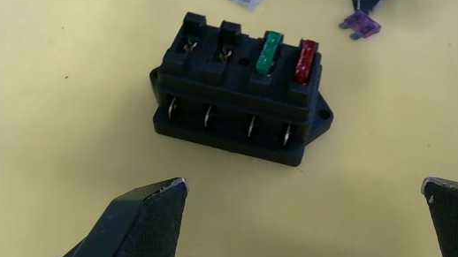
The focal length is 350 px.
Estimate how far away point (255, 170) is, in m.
0.146
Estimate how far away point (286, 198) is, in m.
0.140
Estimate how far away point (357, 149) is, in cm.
15.5
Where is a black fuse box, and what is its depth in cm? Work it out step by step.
Position in the image: (217, 102)
Edge pixels: (155, 69), (329, 110)
Size in the image = √((329 − 155)² + (110 − 69)²) = 179 px
Physical size ≈ 7.4 cm
Depth = focal length × physical size / size in the image = 350 × 7.4 / 179 = 14.5 cm
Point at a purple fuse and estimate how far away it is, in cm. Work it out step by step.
Position in the image: (364, 26)
Edge pixels: (349, 16), (370, 36)
Size in the image = √((370 − 349)² + (36 − 16)²) = 29 px
Physical size ≈ 1.7 cm
Depth = focal length × physical size / size in the image = 350 × 1.7 / 29 = 20.5 cm
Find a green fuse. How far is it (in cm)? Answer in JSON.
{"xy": [264, 64], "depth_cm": 12.7}
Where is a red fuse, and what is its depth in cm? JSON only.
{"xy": [309, 48], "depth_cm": 12.9}
